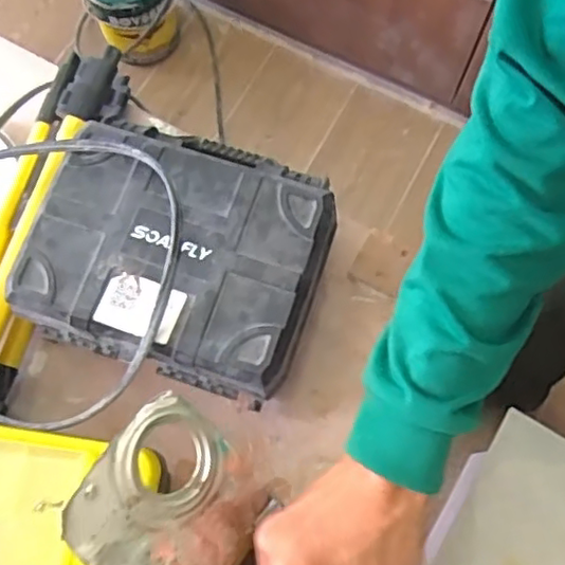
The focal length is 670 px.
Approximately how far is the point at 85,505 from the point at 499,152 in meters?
0.282

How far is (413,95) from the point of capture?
1354mm

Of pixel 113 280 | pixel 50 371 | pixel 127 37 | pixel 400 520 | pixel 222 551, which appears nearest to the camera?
pixel 400 520

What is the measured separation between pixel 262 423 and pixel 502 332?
1.241 feet

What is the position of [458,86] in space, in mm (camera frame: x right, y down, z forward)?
(337, -377, 1269)

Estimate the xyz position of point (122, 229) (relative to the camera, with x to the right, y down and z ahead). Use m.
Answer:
(-0.147, -0.050, 0.613)

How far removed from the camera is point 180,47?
55.38 inches

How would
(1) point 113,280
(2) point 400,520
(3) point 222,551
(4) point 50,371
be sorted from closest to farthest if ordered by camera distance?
1. (2) point 400,520
2. (3) point 222,551
3. (1) point 113,280
4. (4) point 50,371

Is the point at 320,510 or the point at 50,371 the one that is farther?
the point at 50,371

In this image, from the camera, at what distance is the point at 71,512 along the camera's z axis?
1.169 feet

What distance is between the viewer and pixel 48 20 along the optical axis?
53.66 inches

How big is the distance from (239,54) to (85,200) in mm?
856

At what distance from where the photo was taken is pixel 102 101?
724mm

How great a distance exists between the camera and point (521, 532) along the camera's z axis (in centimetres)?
86.2

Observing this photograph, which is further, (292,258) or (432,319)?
(292,258)

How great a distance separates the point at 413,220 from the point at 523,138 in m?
0.984

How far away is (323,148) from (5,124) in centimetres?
68.9

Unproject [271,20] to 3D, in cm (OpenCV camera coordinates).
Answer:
(-2.5, -57.2, 144.0)

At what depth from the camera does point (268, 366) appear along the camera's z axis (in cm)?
57.0

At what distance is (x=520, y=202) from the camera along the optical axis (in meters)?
0.337

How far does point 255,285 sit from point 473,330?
273mm

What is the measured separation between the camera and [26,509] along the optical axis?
0.495 meters

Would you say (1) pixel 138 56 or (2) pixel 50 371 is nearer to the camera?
(2) pixel 50 371
